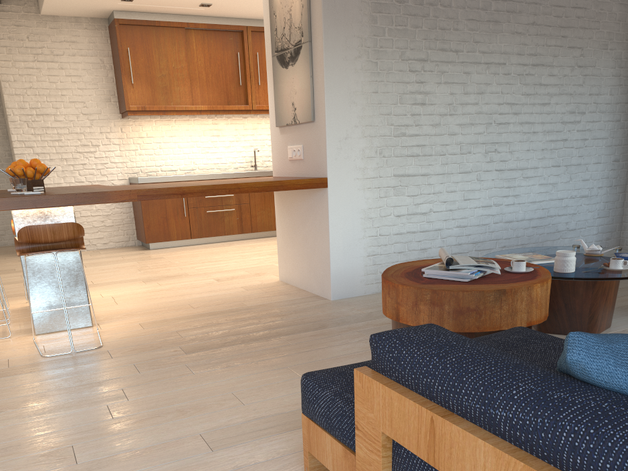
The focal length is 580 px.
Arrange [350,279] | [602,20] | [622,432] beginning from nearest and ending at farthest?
[622,432]
[350,279]
[602,20]

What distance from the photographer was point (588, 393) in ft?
3.28

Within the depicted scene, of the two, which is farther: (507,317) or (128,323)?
(128,323)

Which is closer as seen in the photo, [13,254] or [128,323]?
[128,323]

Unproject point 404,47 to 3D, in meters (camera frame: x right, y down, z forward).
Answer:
(0.66, -1.34, 4.59)

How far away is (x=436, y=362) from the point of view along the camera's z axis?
124 cm

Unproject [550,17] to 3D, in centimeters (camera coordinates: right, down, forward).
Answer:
(193, -174, 520)

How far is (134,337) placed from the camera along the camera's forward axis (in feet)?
12.2

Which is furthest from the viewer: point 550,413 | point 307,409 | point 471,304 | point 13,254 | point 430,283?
point 13,254

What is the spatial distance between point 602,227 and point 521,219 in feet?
3.64

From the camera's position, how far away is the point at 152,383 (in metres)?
2.88

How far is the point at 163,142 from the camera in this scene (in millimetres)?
8258

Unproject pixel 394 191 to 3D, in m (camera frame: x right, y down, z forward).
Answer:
(0.62, -0.33, 4.67)

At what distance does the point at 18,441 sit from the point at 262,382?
1.12 metres

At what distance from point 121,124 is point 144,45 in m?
1.02

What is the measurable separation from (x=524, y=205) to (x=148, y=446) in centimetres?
416

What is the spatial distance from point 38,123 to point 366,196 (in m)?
4.94

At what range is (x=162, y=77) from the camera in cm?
778

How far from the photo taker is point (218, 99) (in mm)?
8170

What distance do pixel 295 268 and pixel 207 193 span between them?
1.31m

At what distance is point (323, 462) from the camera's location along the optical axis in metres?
1.79

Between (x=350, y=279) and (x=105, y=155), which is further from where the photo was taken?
(x=105, y=155)

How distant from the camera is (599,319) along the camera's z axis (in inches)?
132
